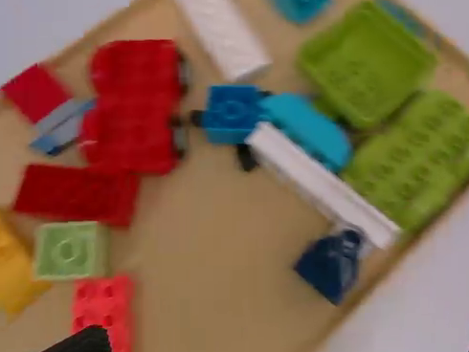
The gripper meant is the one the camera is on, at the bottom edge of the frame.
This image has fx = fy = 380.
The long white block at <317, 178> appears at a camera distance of 21 cm.
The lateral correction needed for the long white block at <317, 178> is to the right.
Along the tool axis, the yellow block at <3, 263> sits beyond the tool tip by 11 cm.
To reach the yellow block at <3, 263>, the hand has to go left.
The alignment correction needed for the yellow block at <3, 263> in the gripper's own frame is 17 cm to the left and 5 cm down.
